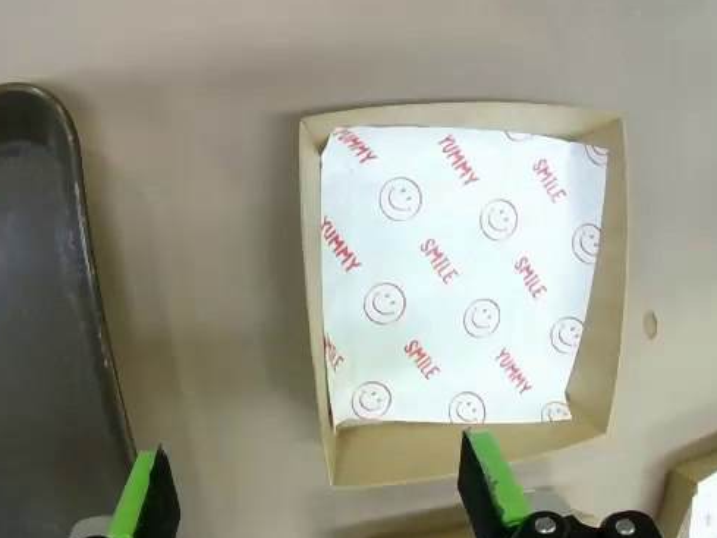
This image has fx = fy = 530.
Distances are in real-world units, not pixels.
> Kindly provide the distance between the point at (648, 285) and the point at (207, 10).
253 mm.
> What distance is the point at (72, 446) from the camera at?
208 mm.
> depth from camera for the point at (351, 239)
219 mm.
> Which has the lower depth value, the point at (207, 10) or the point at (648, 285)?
The point at (207, 10).
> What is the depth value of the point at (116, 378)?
201 mm.
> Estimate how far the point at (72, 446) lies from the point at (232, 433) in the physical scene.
76 mm.
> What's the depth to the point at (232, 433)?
227 mm.
